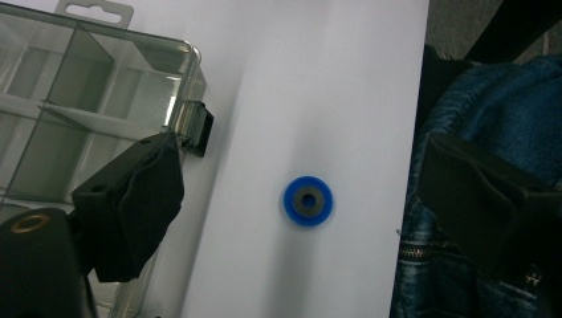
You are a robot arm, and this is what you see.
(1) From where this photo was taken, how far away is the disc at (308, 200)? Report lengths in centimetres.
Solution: 17.1 centimetres
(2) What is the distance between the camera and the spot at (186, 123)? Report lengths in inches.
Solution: 5.9 inches
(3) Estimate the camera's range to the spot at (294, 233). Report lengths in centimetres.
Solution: 17.1 centimetres
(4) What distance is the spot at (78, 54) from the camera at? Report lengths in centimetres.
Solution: 15.7 centimetres
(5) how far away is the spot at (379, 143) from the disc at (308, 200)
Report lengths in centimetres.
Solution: 6.0 centimetres
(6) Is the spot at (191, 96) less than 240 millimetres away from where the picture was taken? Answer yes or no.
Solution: Yes
